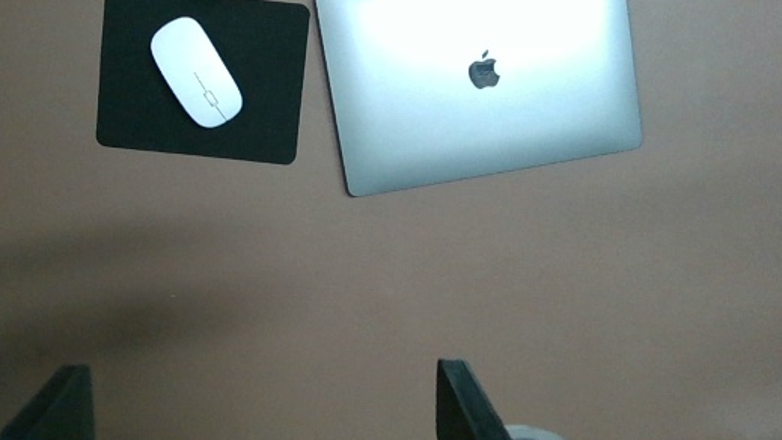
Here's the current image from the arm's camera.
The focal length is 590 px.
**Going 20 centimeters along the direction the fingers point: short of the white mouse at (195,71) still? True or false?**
True.

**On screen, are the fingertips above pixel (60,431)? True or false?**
True.

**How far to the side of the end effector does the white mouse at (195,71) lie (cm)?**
left by 9.7

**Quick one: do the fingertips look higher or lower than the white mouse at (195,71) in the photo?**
Lower.

